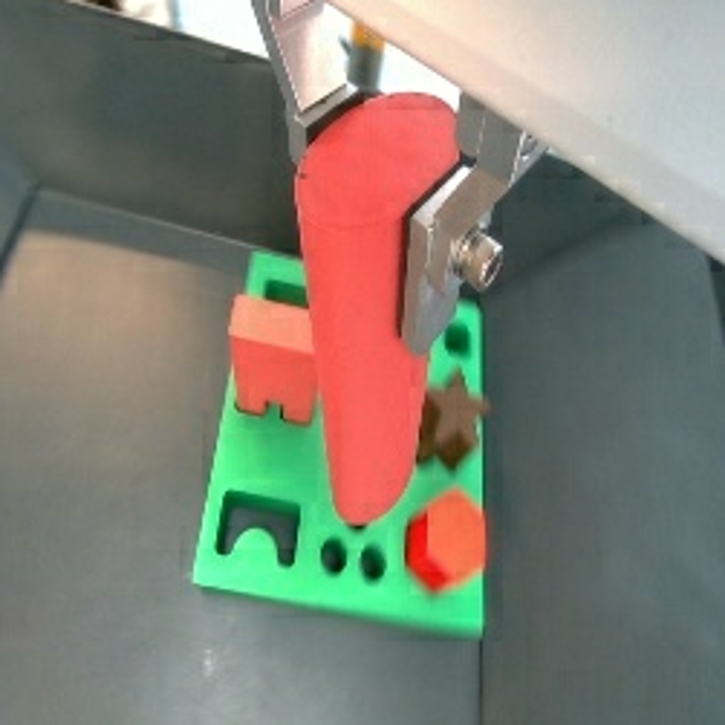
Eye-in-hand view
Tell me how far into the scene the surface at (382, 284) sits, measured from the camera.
130 mm
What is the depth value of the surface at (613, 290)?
427 mm
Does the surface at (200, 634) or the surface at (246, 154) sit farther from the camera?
the surface at (246, 154)
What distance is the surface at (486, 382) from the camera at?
483 mm
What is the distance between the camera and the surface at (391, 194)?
120 mm
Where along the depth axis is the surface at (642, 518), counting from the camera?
353 mm
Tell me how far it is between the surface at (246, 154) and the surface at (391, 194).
356 mm
